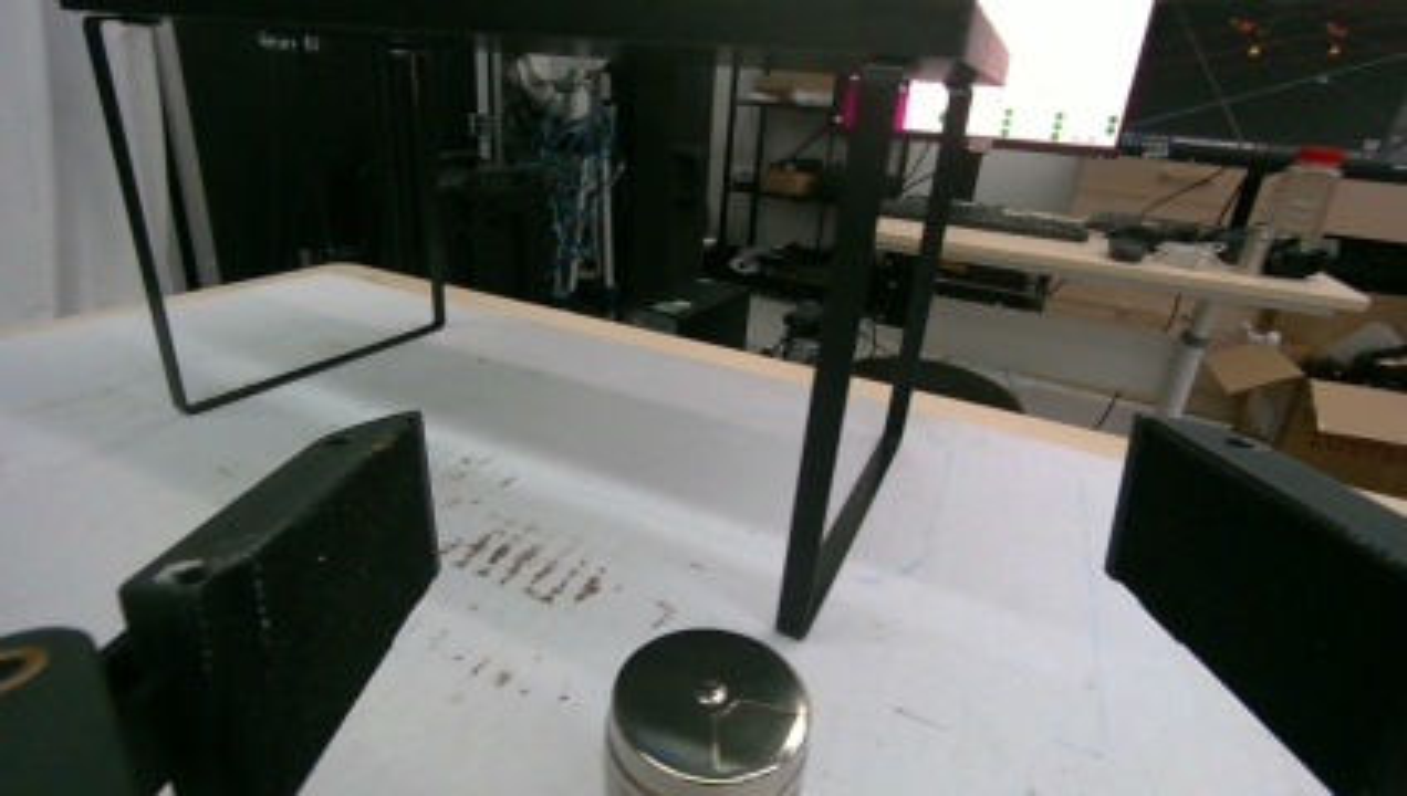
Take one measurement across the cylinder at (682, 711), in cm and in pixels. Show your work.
Actual size ≈ 3.9 cm
Opposite edges: (612, 711), (808, 711)
Apparent size = 808 − 612 = 196 px
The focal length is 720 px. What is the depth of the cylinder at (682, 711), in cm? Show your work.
Distance = focal length × actual size ÷ apparent size = 720 × 3.9 ÷ 196 = 14.3 cm
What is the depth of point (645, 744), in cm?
13.4
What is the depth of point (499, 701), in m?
0.236
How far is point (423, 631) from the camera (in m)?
0.263
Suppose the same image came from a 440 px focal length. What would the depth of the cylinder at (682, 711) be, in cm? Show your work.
Distance = focal length × actual size ÷ apparent size = 440 × 3.9 ÷ 196 = 8.8 cm
